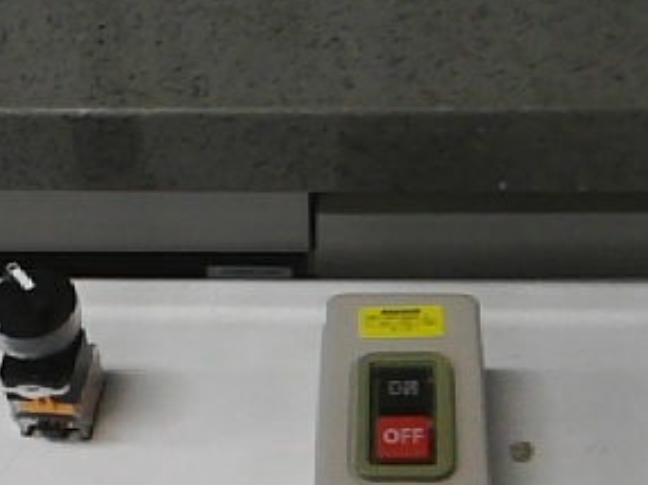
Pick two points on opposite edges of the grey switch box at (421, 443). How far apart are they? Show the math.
Physical size ≈ 5.6 cm
Opposite edges: (318, 443), (486, 443)
Size in the image = 486 - 318 = 168 px
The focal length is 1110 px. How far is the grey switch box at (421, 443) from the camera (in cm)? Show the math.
Depth = focal length * physical size / size in the image = 1110 * 5.6 / 168 = 37.0 cm
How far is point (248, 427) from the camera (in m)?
0.446
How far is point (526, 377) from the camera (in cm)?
45.0
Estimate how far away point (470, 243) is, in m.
0.476
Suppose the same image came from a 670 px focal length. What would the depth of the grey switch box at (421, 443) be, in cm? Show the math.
Depth = focal length * physical size / size in the image = 670 * 5.6 / 168 = 22.3 cm
